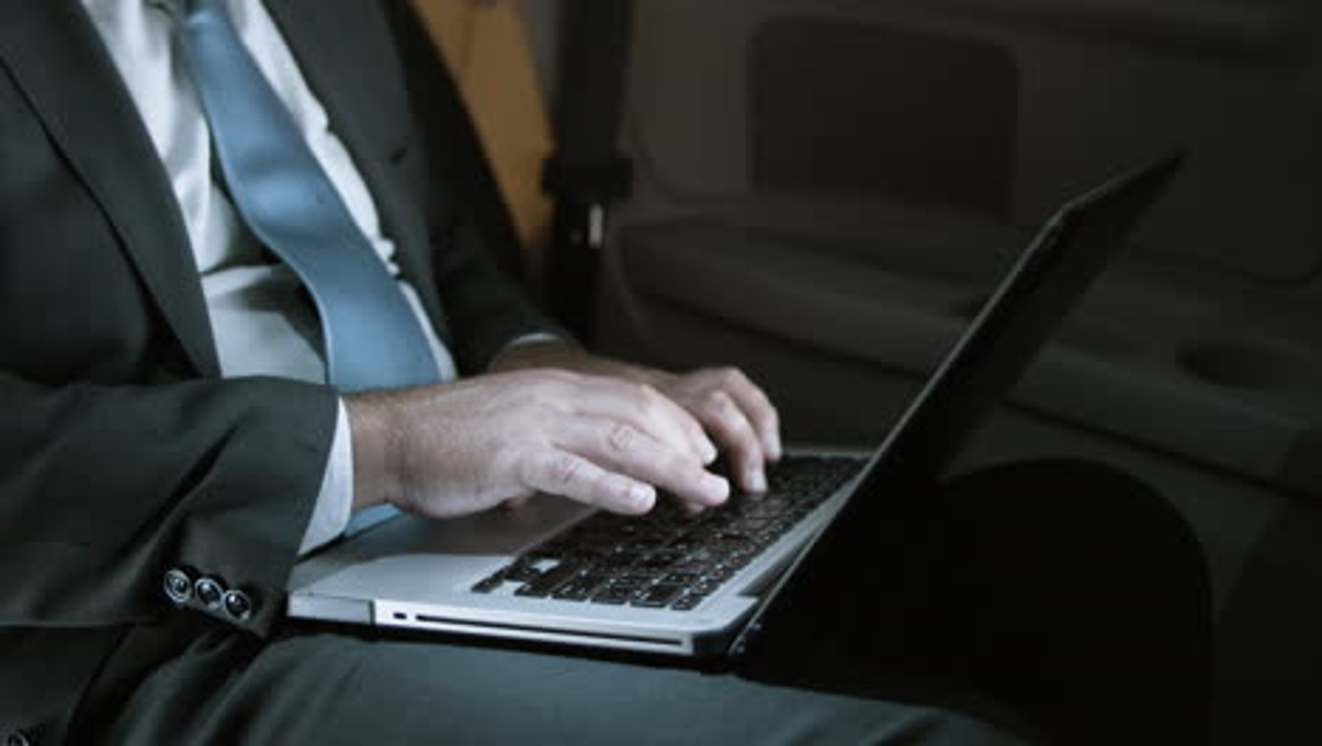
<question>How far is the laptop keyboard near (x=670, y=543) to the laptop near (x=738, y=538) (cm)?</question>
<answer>3.1 centimetres</answer>
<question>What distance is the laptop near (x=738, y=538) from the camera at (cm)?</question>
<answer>90.2 centimetres</answer>
